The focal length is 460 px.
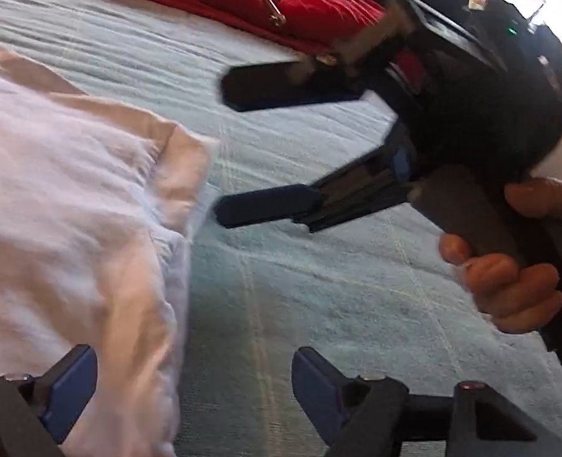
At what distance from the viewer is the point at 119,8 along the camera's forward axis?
0.615 m

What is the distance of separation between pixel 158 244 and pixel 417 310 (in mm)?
213

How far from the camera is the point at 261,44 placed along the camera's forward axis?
0.770m

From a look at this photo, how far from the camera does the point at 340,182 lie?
0.823 ft

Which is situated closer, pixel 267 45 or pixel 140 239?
pixel 140 239

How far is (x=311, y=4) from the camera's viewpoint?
88.1 cm

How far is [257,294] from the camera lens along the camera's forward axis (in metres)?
0.257

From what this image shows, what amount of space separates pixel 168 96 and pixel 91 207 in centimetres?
24.5

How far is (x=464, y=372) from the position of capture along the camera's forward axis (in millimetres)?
302

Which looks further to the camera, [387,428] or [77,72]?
[77,72]

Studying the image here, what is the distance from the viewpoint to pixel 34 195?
0.197 m

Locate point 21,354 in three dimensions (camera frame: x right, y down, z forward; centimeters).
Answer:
(-9.1, 4.5, 14.1)

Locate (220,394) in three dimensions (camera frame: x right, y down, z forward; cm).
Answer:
(-2.5, 7.3, 19.4)

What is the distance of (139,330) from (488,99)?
0.554 ft

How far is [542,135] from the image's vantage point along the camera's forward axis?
180mm

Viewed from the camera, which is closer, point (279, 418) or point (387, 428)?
point (387, 428)

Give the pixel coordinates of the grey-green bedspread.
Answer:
(324,274)

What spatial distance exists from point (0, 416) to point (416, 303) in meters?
0.310
